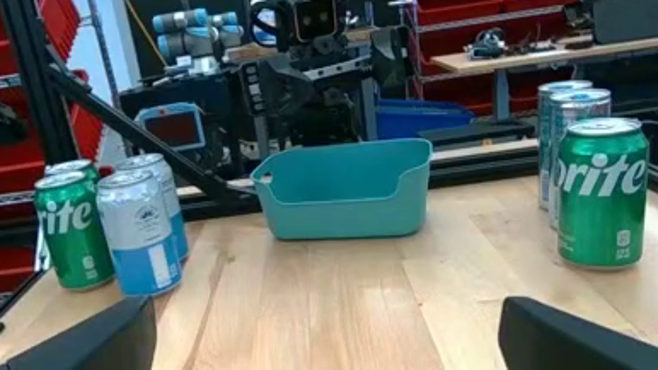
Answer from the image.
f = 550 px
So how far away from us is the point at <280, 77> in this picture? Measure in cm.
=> I'd estimate 56.2 centimetres.
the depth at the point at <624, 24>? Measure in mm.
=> That's 2615 millimetres.
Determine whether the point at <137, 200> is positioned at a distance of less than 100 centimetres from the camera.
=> yes
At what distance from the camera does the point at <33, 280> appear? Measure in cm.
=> It's 61.6 centimetres away.
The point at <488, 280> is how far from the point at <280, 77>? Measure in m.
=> The distance is about 0.278 metres.
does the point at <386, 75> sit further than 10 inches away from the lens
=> yes
